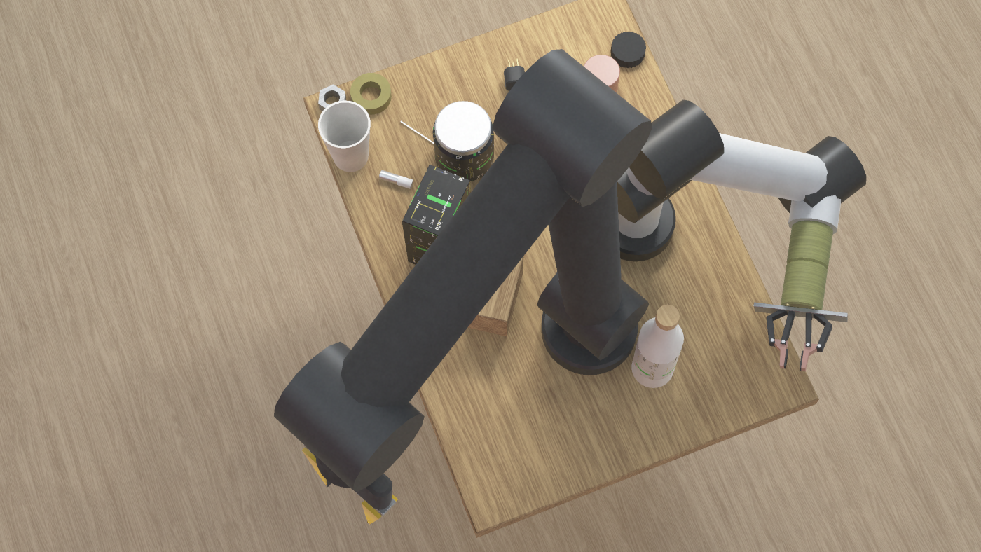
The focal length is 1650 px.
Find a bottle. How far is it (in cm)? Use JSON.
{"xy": [658, 348], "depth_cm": 219.1}
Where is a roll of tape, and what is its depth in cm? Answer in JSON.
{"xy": [374, 83], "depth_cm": 248.9}
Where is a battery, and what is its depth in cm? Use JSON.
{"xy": [396, 179], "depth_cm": 243.5}
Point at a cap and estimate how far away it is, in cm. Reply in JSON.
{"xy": [628, 49], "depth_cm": 250.1}
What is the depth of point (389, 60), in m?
3.198
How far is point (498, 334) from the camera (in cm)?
236.3
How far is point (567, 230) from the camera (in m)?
1.790
